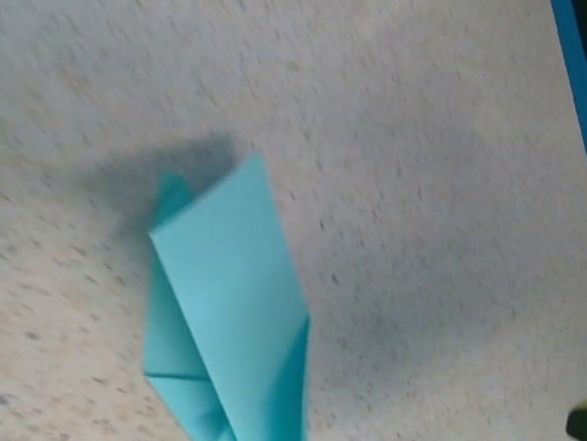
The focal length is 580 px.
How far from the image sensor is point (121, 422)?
22.9cm

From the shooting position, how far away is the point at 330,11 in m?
0.39

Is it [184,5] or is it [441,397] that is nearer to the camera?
[184,5]

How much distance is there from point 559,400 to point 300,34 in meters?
0.35

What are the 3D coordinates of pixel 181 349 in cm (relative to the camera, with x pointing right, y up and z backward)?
(-5.1, -5.9, -25.6)

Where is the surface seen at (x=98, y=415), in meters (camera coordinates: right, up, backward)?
(-0.080, -0.079, -0.224)

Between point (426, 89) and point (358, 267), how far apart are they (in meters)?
0.17

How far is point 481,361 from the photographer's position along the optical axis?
410 millimetres

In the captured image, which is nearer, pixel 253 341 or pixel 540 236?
pixel 253 341

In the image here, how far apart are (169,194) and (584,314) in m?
0.42

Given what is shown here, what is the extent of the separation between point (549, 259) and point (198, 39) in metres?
0.36

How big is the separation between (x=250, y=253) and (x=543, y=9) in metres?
0.51

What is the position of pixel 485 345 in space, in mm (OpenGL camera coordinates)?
(136, -89, -418)

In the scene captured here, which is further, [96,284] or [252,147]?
[252,147]

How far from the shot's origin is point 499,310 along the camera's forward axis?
44.1 centimetres

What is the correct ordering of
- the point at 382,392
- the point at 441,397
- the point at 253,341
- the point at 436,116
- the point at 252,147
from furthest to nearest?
the point at 436,116
the point at 441,397
the point at 382,392
the point at 252,147
the point at 253,341

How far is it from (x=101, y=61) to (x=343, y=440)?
23.0cm

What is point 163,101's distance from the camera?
284 millimetres

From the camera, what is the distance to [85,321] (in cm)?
23.0

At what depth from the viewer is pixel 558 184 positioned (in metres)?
0.56

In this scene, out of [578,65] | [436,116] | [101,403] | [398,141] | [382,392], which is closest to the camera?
[101,403]

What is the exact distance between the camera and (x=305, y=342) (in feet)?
0.99

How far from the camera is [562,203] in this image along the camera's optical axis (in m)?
0.55
